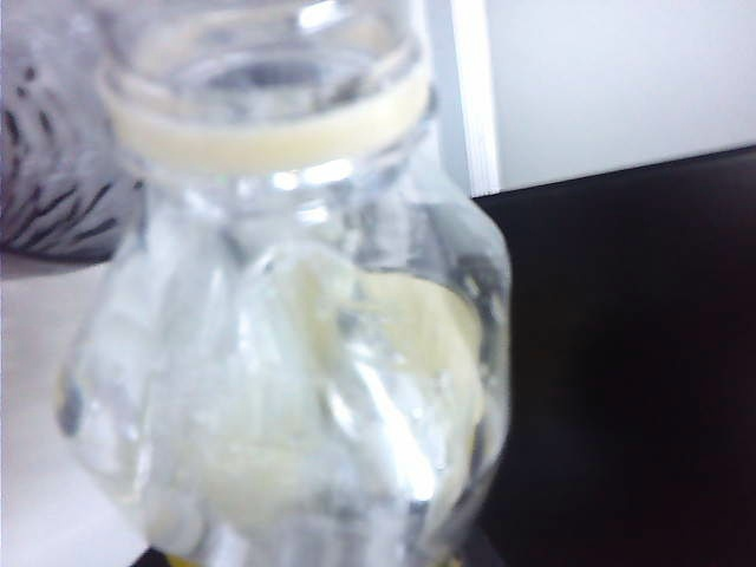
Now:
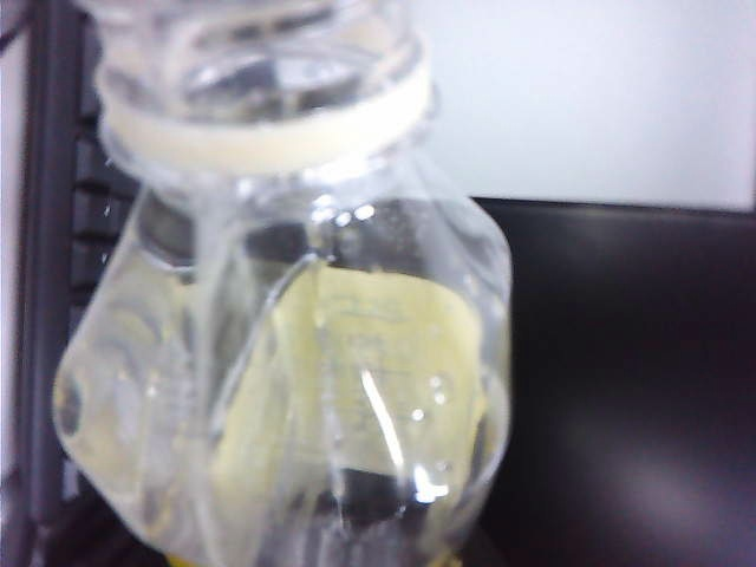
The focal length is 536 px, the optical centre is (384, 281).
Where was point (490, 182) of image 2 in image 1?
[628, 150]
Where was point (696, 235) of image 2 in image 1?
out of view
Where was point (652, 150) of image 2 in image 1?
out of view
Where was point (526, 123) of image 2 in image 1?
[655, 80]
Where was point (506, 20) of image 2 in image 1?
out of view
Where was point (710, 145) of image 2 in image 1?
out of view
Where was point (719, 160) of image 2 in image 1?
out of view
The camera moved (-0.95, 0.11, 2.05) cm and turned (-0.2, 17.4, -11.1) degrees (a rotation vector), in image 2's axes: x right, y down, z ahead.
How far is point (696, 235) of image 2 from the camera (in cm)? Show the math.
In image 1: out of view, so can't triangulate
Depth ~ 20.4 cm
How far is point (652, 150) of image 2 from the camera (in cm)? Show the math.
In image 1: out of view, so can't triangulate
Depth ~ 31.0 cm
